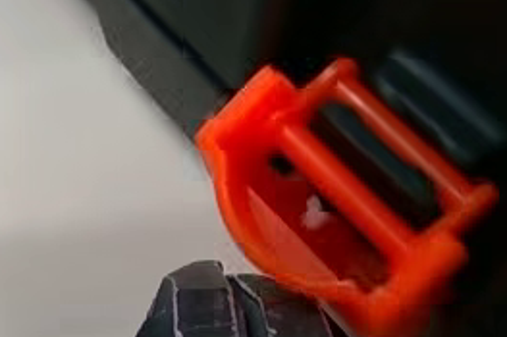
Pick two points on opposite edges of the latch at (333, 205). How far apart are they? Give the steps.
Real span ≈ 2.0 cm
Opposite edges: (270, 277), (406, 124)
Apparent span = √((406 - 270)² + (277 - 124)²) = 205 px
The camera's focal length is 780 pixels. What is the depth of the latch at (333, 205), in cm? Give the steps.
Distance from the camera = focal length · real span / apparent span = 780 · 2.0 / 205 = 7.6 cm
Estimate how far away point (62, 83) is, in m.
0.13
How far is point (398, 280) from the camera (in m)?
0.07
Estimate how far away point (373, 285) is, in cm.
7.5
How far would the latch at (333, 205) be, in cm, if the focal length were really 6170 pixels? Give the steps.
Distance from the camera = focal length · real span / apparent span = 6170 · 2.0 / 205 = 60.2 cm
